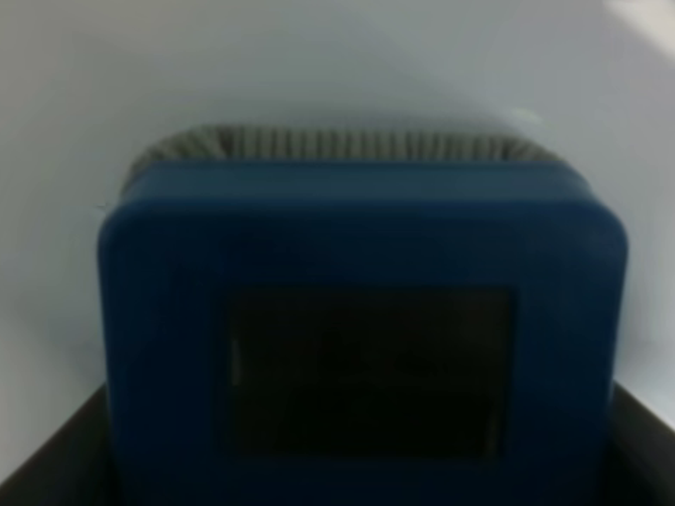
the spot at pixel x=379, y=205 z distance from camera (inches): 4
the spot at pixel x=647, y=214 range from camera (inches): 4
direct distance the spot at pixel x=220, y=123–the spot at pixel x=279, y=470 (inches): 2
